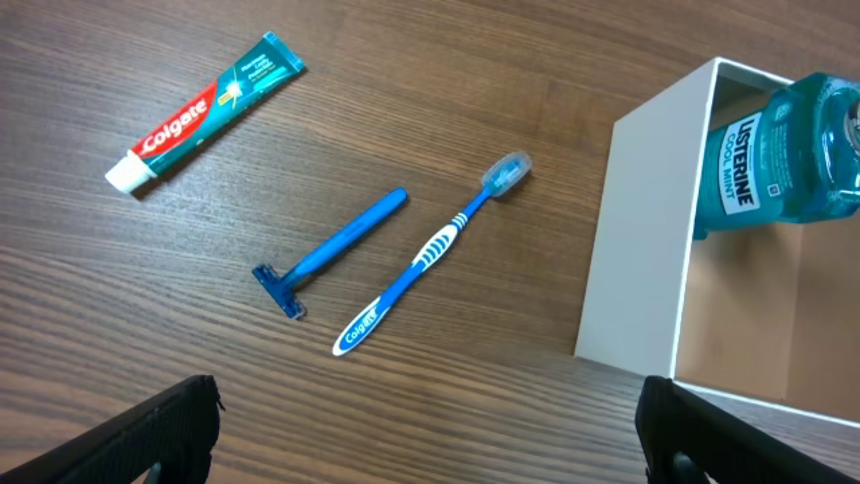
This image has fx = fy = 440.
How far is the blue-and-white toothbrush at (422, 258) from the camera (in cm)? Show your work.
Actual size ~ 18.8 cm
Opposite edges: (332, 350), (526, 153)
Apparent size = sqrt((526 - 332)**2 + (350 - 153)**2) = 276 px
Distance from the camera = focal length * actual size / apparent size = 440 * 18.8 / 276 = 30.0 cm
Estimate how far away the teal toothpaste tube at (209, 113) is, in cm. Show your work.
Actual size ~ 14.2 cm
Opposite edges: (120, 190), (288, 48)
Apparent size = sqrt((288 - 120)**2 + (190 - 48)**2) = 220 px
Distance from the camera = focal length * actual size / apparent size = 440 * 14.2 / 220 = 28.4 cm
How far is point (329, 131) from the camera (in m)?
0.31
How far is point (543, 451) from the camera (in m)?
0.30
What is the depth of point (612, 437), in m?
0.31
